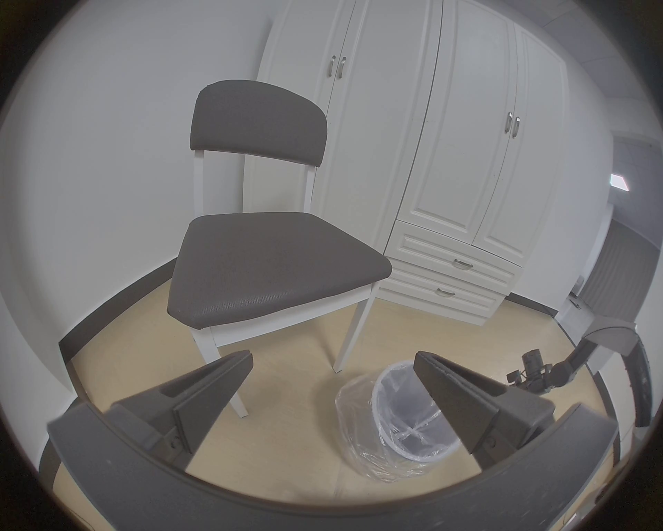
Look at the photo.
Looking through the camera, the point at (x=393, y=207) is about 0.74 m away.
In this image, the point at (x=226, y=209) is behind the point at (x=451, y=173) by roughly 0.39 m.
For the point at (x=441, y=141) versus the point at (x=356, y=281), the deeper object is the point at (x=441, y=141).
